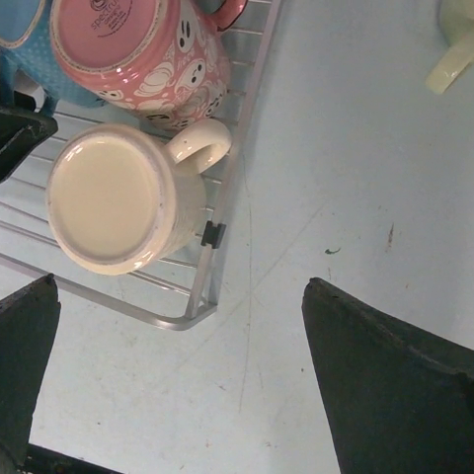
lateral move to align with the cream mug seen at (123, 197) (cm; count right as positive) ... -3.8
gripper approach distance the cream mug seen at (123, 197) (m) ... 0.116
